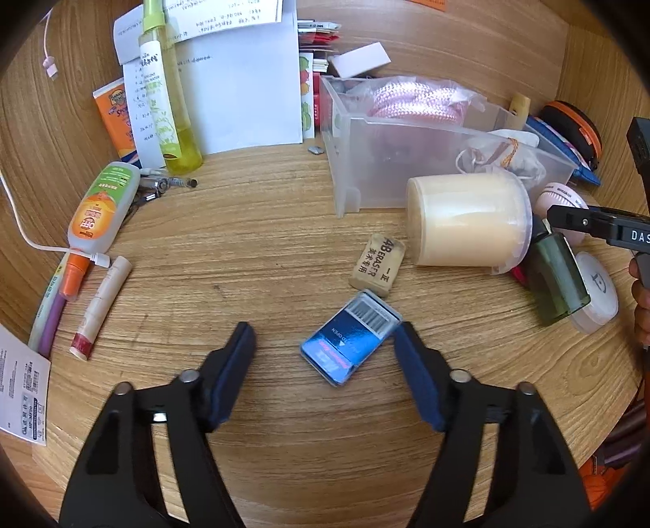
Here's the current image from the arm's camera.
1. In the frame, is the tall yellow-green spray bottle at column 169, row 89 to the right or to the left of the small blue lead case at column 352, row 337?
left
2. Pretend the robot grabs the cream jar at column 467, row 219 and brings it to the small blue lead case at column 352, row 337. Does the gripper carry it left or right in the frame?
left
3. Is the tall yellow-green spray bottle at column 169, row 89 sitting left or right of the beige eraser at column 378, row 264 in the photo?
left
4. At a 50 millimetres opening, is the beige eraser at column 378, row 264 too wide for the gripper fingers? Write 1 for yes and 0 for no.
0
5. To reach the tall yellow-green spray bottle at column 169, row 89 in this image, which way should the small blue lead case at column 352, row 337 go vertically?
up
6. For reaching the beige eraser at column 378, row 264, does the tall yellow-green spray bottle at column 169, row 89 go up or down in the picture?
down
